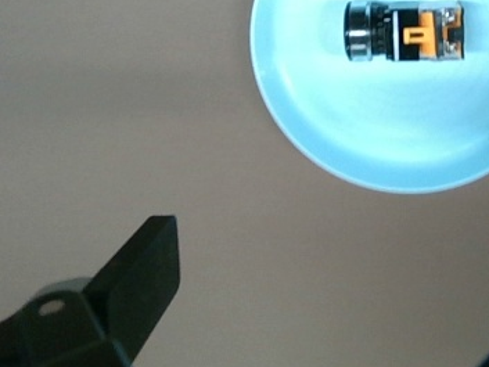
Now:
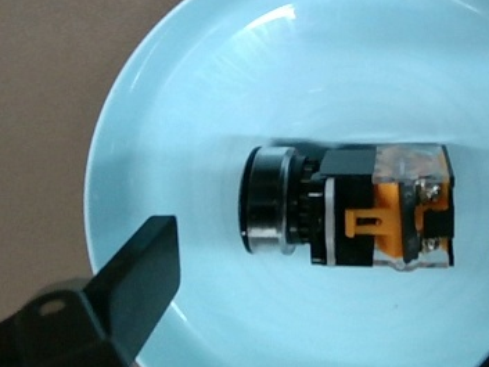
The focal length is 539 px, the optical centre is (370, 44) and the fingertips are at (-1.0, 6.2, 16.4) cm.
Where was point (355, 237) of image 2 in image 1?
[409, 44]
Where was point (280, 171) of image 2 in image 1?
[365, 12]
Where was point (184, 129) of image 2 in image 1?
out of view
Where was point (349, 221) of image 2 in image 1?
[406, 35]
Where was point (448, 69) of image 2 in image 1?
out of view
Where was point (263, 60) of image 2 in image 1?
out of view
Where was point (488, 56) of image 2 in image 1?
out of view
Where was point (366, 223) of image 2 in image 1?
[415, 36]
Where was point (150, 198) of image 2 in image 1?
[287, 37]
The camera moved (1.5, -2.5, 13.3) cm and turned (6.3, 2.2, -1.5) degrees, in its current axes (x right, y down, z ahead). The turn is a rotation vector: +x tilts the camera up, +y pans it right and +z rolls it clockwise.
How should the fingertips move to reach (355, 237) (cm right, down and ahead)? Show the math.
Match in image 1: (409, 44)
Lens distortion: small
Corrected for the turn = (409, 44) rotated by (-6.3, -2.2, 1.5) degrees = (388, 104)
Parallax in y = 104 − 237 = -133 px
Pixels from centre = 104 − 44 = 60 px
Depth = (focal length × move down − pixels from centre × move ahead) / parallax = (539 × (-2.5) − 60 × 13.3) / (-133) = (-1347.5 − 798) / (-133) = -2145.5 / (-133) = 16.1 cm
Right of the camera = (x − centre x) × depth / focal length = (355 − 370) × 16.1 / 539 = -0.4 cm
Down from the camera = (y − centre y) × depth / focal length = (237 − 44) × 16.1 / 539 = 5.8 cm
From the fingertips = (right, down, depth) − fingertips = (-0.4, 5.8, 16.1) − (-1.0, 6.2, 16.4) = (0.6, -0.4, -0.3) cm
Between the fingers? yes
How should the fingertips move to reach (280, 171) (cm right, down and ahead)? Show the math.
Match in image 1: (365, 12)
Lens distortion: small
Corrected for the turn = (365, 12) rotated by (-6.3, -2.2, 1.5) degrees = (344, 71)
Parallax in y = 71 − 171 = -100 px
Pixels from centre = 71 − 44 = 27 px
Depth = (focal length × move down − pixels from centre × move ahead) / parallax = (539 × (-2.5) − 27 × 13.3) / (-100) = (-1347.5 − 359.1) / (-100) = -1706.6 / (-100) = 17.1 cm
Right of the camera = (x − centre x) × depth / focal length = (280 − 370) × 17.1 / 539 = -2.9 cm
Down from the camera = (y − centre y) × depth / focal length = (171 − 44) × 17.1 / 539 = 4.0 cm
From the fingertips = (right, down, depth) − fingertips = (-2.9, 4.0, 17.1) − (-1.0, 6.2, 16.4) = (-1.9, -2.2, 0.7) cm
Between the fingers? no
